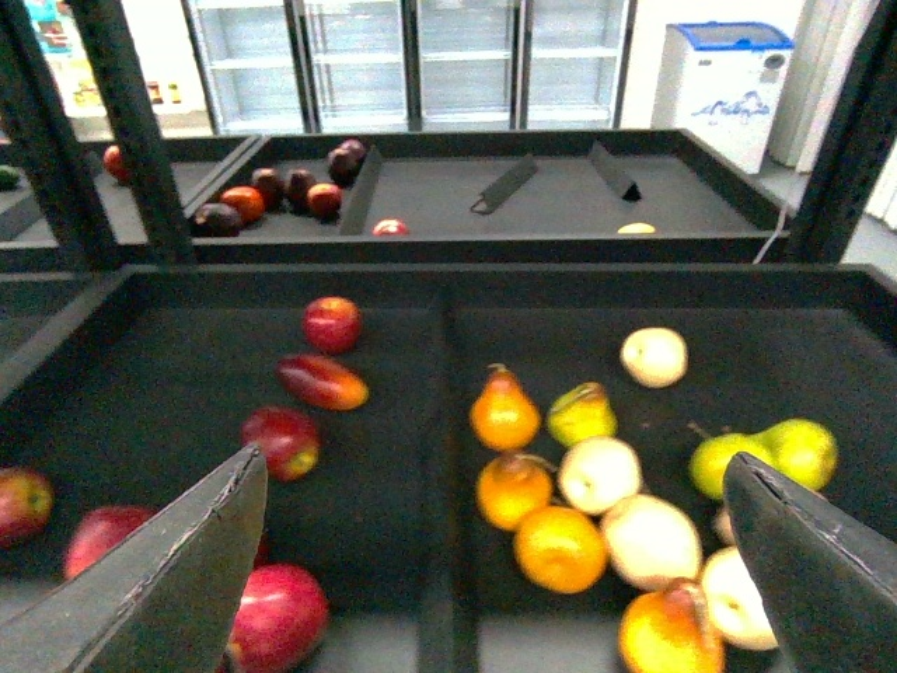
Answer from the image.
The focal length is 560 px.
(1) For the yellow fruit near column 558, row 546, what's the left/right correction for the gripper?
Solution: That's 8.6 cm right.
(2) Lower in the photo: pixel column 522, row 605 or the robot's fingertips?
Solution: Pixel column 522, row 605 is lower in the photo.
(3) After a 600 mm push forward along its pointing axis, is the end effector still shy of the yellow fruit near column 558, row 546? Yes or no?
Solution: no
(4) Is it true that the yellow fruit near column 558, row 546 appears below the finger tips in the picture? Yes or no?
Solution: Yes.
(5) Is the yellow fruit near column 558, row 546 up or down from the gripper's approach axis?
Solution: It's down in the gripper's frame.
